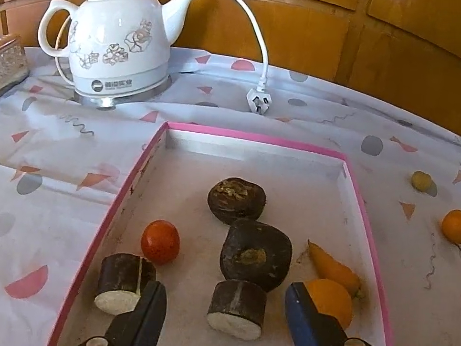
Question: i need the depth for the white teapot kettle
(in centimeters) No need to be exact. Leave out the unit.
Answer: 30

Question: Which has the lower depth value, the pink-rimmed tray or the red fruit?
Answer: red fruit

Question: How far is the pink-rimmed tray @ (330, 216) from the orange @ (330, 299), in centimeters? No need to be exact. Leave out the unit.
Answer: 11

Question: Which lies at a shorter distance from the camera: the orange or the carrot?
Answer: orange

